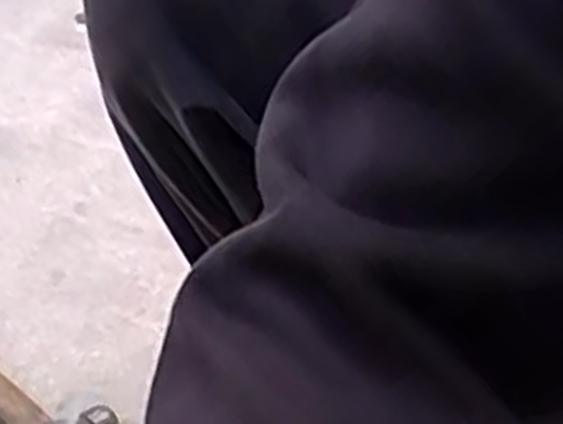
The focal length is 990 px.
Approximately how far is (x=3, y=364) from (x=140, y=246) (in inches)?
6.98

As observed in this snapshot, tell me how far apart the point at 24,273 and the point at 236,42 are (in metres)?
0.54

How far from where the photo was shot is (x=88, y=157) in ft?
3.18

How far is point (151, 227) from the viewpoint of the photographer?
2.988 feet

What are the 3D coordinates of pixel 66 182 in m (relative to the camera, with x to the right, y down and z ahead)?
(-0.207, -0.029, 0.944)

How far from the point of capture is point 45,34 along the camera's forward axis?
1.11 metres

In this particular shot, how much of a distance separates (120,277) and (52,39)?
0.37 metres

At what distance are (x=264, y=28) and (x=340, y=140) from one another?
0.14m

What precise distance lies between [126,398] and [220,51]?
432 mm

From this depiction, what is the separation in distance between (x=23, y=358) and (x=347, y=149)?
58.7 centimetres

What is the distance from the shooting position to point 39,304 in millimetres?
825

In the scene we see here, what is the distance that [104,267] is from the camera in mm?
863

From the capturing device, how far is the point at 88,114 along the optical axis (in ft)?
3.34

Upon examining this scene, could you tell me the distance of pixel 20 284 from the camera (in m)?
0.84

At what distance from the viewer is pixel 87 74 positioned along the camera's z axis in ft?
3.45

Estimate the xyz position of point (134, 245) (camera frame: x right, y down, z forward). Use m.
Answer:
(-0.133, 0.030, 0.890)

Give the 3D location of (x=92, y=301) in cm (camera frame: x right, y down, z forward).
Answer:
(-16.0, 7.6, 83.1)

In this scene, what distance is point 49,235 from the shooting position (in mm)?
892
